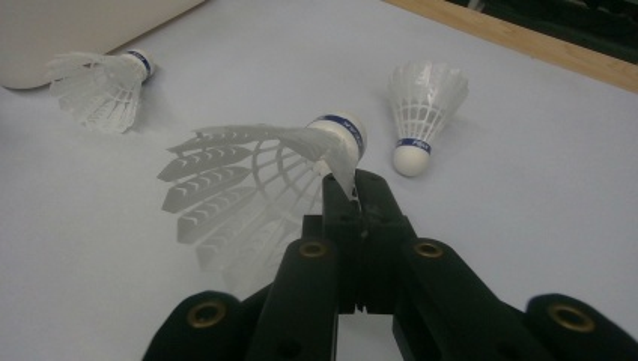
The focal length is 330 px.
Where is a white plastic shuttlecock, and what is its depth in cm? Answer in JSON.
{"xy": [428, 86], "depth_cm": 24.1}
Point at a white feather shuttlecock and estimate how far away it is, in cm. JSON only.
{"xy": [252, 209], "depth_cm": 15.3}
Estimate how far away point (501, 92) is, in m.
0.318
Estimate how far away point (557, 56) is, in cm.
39.0
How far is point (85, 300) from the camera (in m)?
0.193
